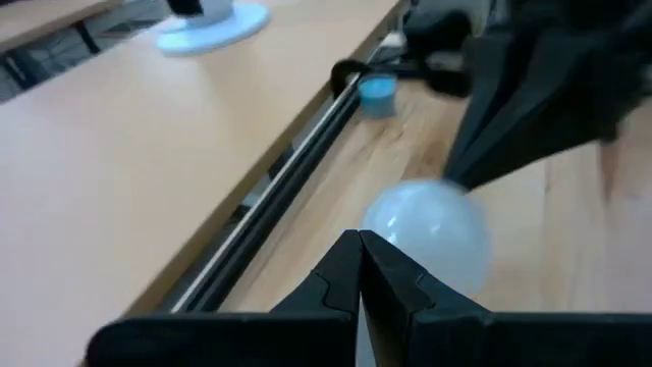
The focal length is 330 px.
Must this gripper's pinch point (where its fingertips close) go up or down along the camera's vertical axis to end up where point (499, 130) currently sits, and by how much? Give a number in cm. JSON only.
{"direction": "up", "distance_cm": 4.5}

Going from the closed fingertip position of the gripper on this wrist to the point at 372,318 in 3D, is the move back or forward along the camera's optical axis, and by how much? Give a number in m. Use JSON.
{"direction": "back", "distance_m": 0.025}

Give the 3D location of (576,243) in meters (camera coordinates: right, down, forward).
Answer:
(0.208, 0.048, 0.275)

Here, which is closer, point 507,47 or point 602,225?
point 507,47

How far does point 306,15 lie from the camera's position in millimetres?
819

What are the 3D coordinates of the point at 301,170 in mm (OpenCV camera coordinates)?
(-32, -18, 379)

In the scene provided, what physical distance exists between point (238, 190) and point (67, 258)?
0.196m

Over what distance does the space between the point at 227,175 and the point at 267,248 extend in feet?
0.420

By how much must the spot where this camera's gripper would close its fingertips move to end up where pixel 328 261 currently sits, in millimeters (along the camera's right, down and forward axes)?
(-10, -1, -31)

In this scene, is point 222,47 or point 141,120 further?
point 222,47

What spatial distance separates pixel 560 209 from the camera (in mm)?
301

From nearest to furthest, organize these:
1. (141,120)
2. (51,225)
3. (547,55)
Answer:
(547,55)
(51,225)
(141,120)

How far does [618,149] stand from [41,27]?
159.0 centimetres

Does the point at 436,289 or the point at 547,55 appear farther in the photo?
the point at 547,55

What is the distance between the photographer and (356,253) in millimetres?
84

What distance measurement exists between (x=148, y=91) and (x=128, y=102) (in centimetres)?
4.4

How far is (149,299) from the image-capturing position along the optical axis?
1.016 ft

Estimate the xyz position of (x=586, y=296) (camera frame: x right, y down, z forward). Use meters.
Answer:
(0.193, 0.082, 0.244)

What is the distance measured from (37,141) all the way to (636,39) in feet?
2.562

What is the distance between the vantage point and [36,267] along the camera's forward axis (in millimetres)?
354

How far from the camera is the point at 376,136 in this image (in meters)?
0.428

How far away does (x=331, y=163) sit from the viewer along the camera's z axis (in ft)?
1.325

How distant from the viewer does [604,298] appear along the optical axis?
0.241m

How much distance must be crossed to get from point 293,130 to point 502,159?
349mm

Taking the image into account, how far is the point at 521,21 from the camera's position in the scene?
6.59 inches

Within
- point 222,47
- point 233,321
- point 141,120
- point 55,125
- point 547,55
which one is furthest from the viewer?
point 222,47

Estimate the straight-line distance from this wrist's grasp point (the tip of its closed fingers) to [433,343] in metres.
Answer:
0.061
